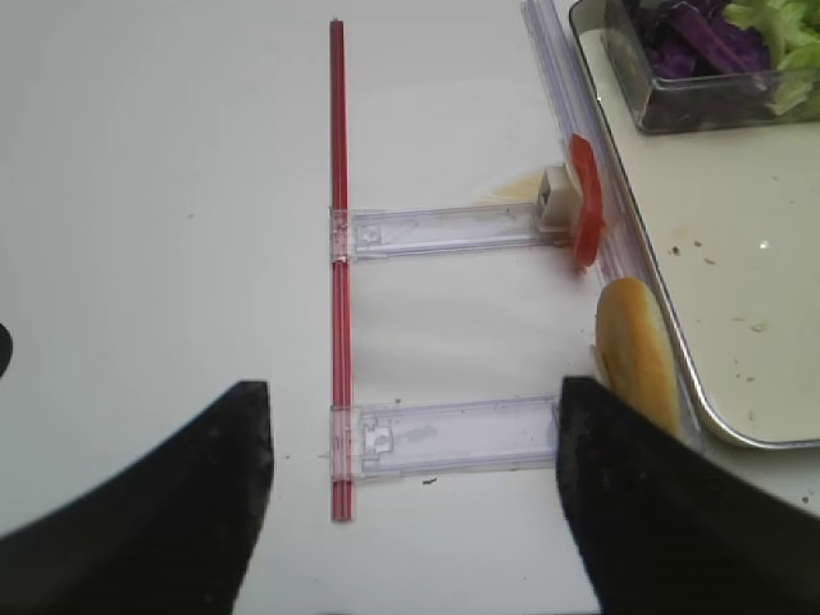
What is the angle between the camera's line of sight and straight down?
30°
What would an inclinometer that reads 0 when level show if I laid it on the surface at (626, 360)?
89°
